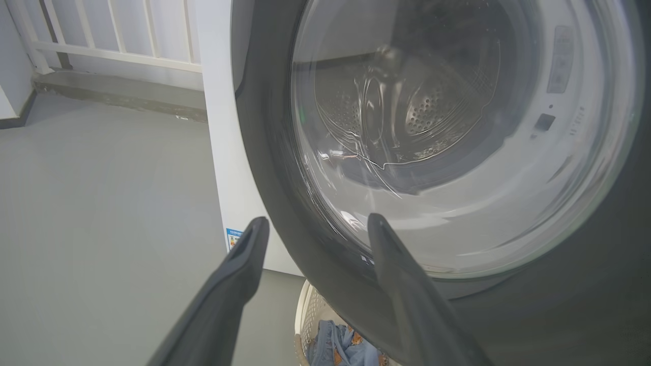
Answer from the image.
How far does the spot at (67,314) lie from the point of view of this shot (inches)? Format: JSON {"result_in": 18.0}
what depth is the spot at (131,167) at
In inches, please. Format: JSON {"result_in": 33.8}
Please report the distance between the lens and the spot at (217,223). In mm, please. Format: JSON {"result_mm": 698}
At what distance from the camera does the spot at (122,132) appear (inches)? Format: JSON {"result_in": 41.0}
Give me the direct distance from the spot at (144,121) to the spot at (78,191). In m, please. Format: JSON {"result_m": 0.527}
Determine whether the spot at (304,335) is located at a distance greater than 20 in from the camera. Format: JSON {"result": false}
